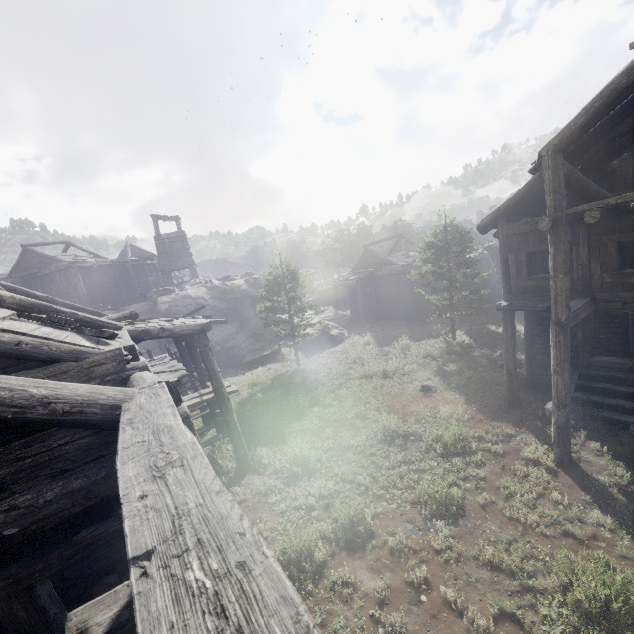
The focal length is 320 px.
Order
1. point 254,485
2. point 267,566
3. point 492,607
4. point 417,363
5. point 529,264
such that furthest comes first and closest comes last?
point 417,363, point 529,264, point 254,485, point 492,607, point 267,566

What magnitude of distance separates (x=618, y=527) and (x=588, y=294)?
6.41 meters

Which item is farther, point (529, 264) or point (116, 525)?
point (529, 264)

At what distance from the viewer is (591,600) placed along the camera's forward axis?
5.48 metres

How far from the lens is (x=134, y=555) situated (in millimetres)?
1106

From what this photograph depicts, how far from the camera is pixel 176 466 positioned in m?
1.57

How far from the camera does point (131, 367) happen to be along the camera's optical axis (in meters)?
5.39

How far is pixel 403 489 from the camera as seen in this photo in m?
9.47

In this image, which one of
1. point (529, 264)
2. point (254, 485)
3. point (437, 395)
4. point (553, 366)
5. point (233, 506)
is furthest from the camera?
point (437, 395)

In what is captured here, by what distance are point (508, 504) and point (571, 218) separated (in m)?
7.96

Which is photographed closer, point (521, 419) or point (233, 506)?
point (233, 506)

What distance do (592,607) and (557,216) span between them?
8040mm

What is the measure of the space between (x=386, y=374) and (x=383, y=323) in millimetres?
12785

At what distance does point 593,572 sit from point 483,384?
9943 mm

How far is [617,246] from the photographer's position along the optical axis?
9188 millimetres

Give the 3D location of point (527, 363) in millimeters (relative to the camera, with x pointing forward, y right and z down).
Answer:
(14141, 9390, 2055)

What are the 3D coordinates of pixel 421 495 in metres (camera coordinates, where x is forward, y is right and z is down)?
(8.95, 2.95, 5.05)

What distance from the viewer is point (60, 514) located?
2.66 meters

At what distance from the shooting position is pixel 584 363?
489 inches

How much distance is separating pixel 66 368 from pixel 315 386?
14390 millimetres

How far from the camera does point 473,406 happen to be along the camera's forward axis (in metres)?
13.4

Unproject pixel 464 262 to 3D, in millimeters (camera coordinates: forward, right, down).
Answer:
(20594, 9557, -3572)

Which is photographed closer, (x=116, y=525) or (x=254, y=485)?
(x=116, y=525)
